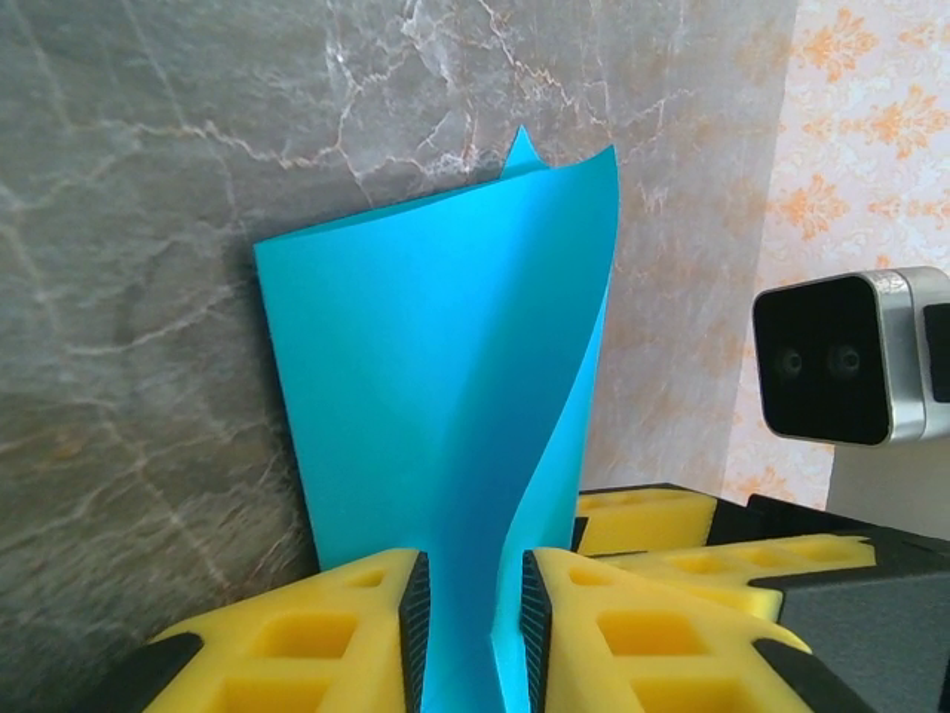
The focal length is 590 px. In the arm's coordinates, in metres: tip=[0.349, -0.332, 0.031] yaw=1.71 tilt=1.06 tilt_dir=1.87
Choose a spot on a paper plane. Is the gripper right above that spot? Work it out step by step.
Paper plane: pixel (429, 416)
Where the gripper would land: (442, 562)
Gap right in the picture ≈ 0.004 m
Gap up in the picture ≈ 0.024 m
Picture right, in the arm's axes = (cos(yaw), sin(yaw)) = (cos(1.71), sin(1.71)) = (-0.139, 0.990)
Picture up, in the arm's axes = (-sin(yaw), cos(yaw)) = (-0.990, -0.139)
Move = gap right * picture right + gap up * picture up = 0.004 * (-0.139, 0.990) + 0.024 * (-0.990, -0.139) = (-0.024, 0.001) m
Target = tip + move = (0.349, -0.332) + (-0.024, 0.001) = (0.325, -0.331) m
Length of the move = sqrt((-0.024)^2 + 0.001^2) = 0.024 m
Lined up (within 0.02 m)? 0.024 >= 0.02, so no
